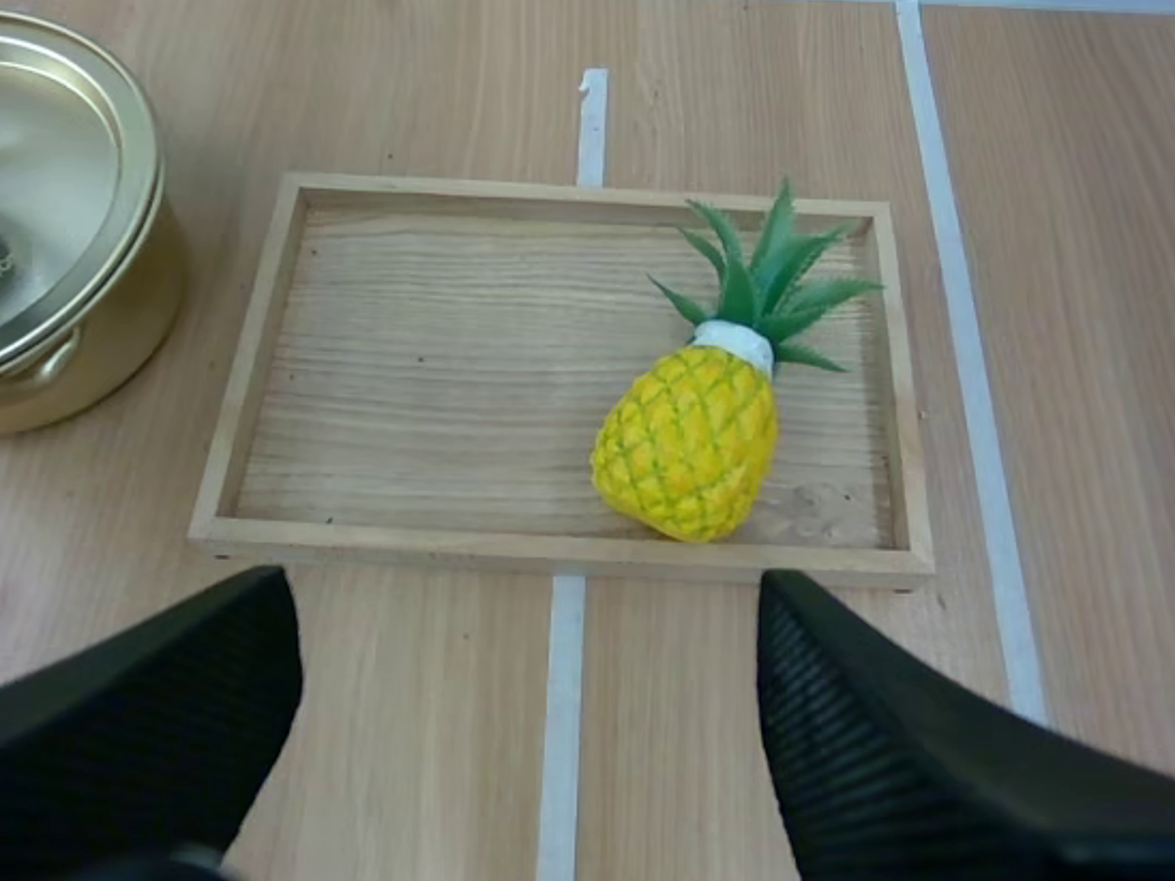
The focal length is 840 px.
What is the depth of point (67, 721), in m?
0.07
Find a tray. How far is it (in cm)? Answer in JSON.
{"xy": [554, 547], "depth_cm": 29.6}
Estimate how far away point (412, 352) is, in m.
0.34
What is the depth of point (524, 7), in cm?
43.6
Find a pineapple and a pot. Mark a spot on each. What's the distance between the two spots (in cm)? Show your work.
Pineapple: at (685, 442), depth ~ 26.5 cm
Pot: at (26, 221), depth ~ 28.7 cm
Gap across the image ~ 23.8 cm
Depth gap = 28.7 - 26.5 = 2.2 cm
Distance = sqrt(gap across the image**2 + depth gap**2) = sqrt(23.8**2 + 2.2**2) = 23.9 cm
